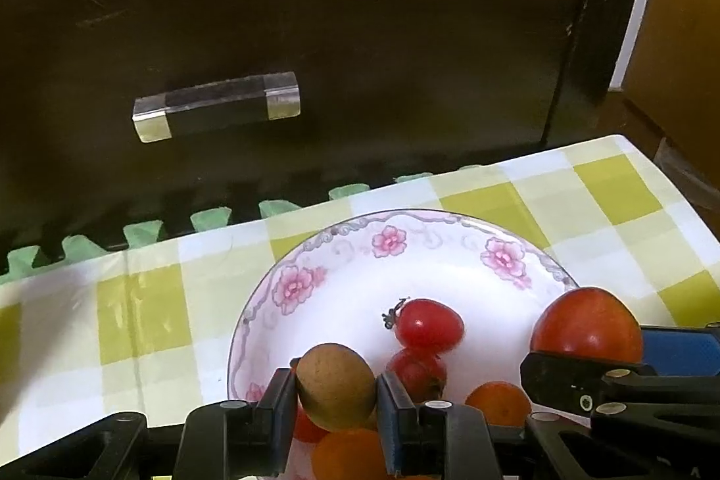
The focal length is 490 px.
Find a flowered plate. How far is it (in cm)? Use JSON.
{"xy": [333, 289], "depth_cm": 26.4}
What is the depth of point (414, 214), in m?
0.272
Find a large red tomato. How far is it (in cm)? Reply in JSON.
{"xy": [585, 322], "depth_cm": 15.4}
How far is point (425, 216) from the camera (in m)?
0.272
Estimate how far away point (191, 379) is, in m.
0.247
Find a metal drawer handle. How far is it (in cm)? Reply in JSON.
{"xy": [216, 105], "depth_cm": 24.5}
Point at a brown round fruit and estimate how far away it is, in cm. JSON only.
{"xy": [336, 381], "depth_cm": 14.8}
